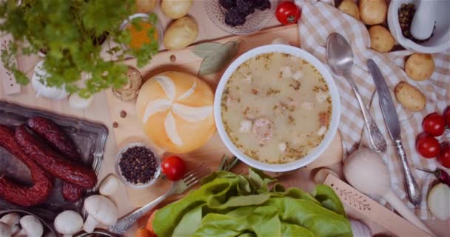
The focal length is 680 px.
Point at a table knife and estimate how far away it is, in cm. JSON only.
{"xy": [394, 129], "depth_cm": 99.8}
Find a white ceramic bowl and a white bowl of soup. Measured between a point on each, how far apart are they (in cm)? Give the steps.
White ceramic bowl: at (334, 105), depth ≈ 97.3 cm
White bowl of soup: at (276, 108), depth ≈ 98.2 cm
Difference in the image plane ≈ 8.2 cm
Depth difference = 98.2 - 97.3 = 0.9 cm
Straight-line distance = √(difference in the image plane² + depth difference²) = √(8.2² + 0.9²) = 8.2 cm
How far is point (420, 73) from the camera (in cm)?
100.8
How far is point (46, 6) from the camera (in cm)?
79.5
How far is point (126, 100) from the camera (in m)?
1.01
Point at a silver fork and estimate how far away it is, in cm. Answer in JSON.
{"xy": [152, 204], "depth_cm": 100.0}
